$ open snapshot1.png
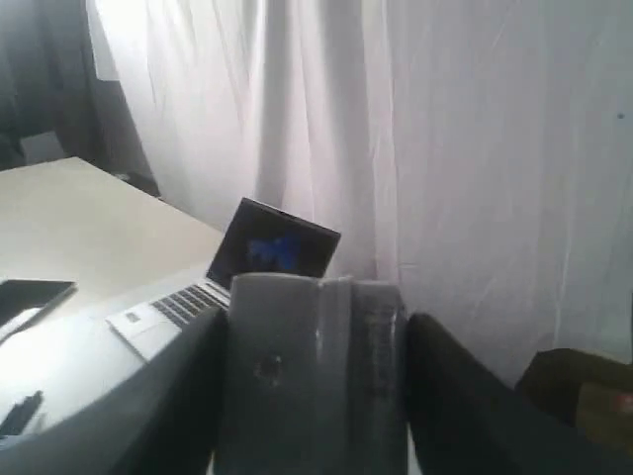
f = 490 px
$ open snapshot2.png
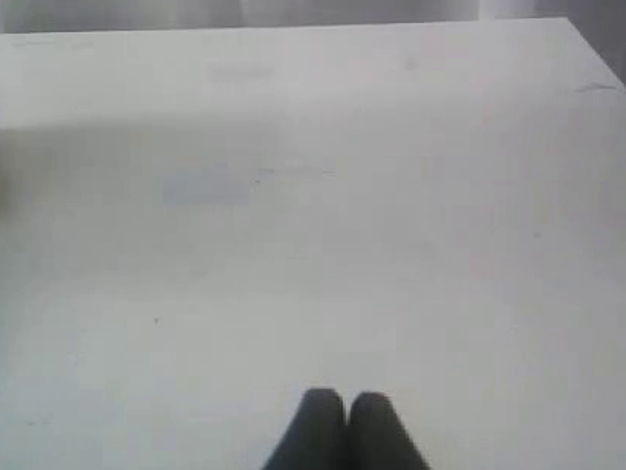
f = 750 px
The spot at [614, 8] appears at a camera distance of 2.7 ft.
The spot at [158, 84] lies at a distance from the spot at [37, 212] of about 0.6 ft.
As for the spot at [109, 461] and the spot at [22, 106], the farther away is the spot at [22, 106].
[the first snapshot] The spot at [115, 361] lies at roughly 2.8 ft from the camera.
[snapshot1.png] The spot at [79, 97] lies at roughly 7.1 ft from the camera.
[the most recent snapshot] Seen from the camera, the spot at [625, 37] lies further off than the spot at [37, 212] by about 1.2 ft.
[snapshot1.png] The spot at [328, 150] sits 3.5 ft from the camera.
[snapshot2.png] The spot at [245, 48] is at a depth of 2.2 ft.
